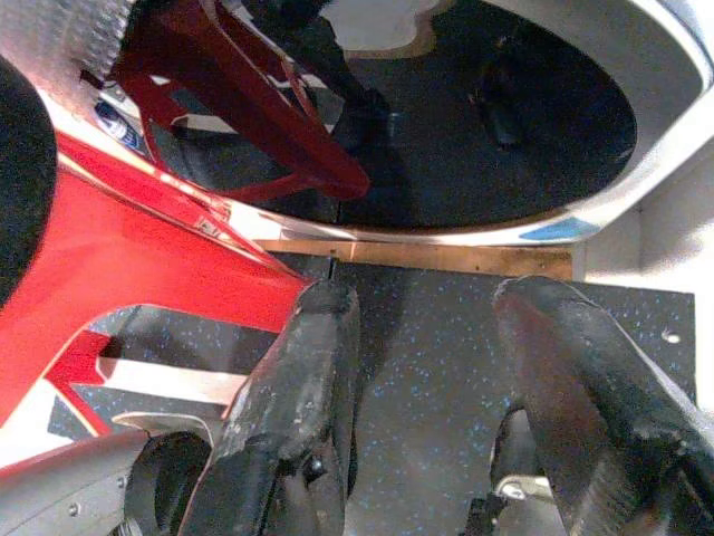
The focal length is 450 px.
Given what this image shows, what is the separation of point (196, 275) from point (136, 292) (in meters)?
0.05

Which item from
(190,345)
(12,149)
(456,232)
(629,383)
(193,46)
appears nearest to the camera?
(629,383)

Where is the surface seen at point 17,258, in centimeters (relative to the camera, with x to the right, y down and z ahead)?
(-17.4, -0.2, 22.7)

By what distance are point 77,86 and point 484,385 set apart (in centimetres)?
55.7

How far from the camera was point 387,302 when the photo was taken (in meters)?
0.67

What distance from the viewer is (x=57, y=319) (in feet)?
0.96

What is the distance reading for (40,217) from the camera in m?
0.24

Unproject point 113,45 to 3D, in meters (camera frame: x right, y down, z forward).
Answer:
(-0.149, -0.132, 0.271)

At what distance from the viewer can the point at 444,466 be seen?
0.61 m

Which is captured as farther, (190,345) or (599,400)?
(190,345)

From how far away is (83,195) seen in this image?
0.28 metres

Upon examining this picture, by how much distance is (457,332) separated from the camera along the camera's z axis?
63.7cm

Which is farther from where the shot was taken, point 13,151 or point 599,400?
point 13,151

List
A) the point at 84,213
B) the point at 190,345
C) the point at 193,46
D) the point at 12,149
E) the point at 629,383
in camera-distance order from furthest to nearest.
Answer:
the point at 190,345, the point at 193,46, the point at 84,213, the point at 12,149, the point at 629,383

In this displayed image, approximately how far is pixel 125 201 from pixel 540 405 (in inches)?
12.40

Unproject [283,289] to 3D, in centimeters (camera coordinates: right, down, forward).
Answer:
(-8.4, 3.0, 50.1)

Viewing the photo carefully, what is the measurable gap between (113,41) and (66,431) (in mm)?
736

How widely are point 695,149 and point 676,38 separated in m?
0.18

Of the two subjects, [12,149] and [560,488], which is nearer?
[560,488]

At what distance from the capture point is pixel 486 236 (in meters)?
0.63

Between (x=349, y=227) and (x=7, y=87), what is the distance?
479mm

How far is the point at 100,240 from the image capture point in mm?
292

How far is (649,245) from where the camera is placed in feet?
2.34
